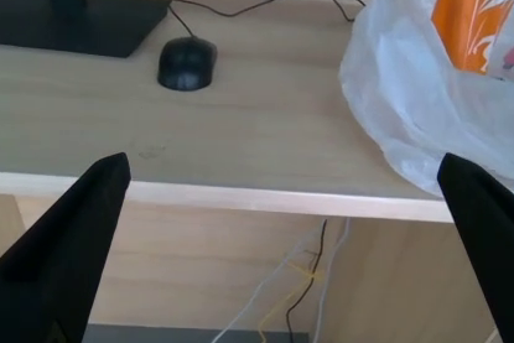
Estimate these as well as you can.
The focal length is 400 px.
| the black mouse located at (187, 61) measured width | 49 mm. |
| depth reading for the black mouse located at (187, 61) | 363 mm. |
